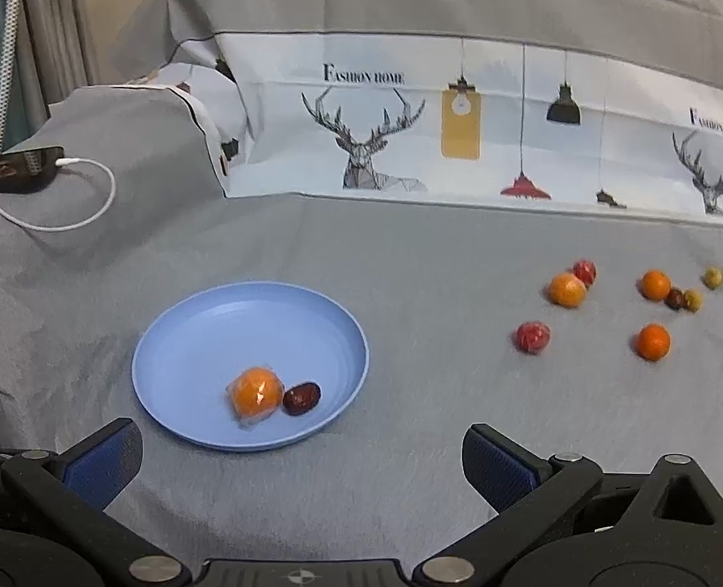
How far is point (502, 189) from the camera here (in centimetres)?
73.2

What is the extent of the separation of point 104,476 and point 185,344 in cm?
34.8

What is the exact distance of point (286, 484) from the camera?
1.100 ft

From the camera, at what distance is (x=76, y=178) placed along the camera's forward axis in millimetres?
414

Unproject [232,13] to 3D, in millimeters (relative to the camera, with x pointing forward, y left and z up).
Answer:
(700, 197, 460)

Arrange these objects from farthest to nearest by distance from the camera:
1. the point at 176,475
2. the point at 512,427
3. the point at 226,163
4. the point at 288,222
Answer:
the point at 226,163, the point at 288,222, the point at 512,427, the point at 176,475

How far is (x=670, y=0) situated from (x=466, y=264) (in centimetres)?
60.8

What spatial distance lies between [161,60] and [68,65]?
0.967ft

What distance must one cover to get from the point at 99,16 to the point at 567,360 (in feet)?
3.891

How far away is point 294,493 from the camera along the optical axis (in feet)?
1.082

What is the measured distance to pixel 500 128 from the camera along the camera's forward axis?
0.740m

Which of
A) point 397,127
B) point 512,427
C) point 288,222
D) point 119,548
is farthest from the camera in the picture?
point 397,127

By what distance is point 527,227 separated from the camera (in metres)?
0.645

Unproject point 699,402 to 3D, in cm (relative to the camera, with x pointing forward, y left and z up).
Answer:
(39.3, -33.2, -10.1)

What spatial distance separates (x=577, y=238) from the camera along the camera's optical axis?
0.627 m

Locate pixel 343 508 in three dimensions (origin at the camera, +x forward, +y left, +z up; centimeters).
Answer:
(32.3, 1.0, -14.9)

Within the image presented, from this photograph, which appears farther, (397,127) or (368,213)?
(397,127)

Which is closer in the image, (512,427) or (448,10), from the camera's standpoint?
(512,427)

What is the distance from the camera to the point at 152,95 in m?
0.572

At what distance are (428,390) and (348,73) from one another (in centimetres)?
54.6

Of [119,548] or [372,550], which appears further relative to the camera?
[372,550]

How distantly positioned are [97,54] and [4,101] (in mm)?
409

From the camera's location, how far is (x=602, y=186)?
2.385ft
